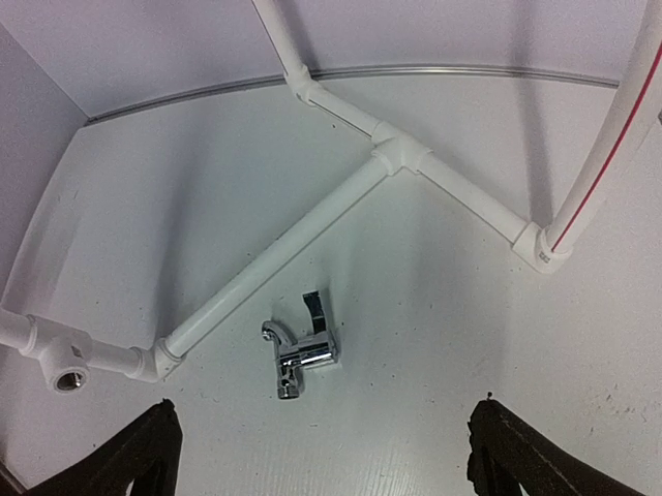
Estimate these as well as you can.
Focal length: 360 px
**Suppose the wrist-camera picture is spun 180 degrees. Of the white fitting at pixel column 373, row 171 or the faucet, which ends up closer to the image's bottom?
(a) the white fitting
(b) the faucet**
(a) the white fitting

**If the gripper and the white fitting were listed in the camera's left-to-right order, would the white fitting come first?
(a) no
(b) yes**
(a) no

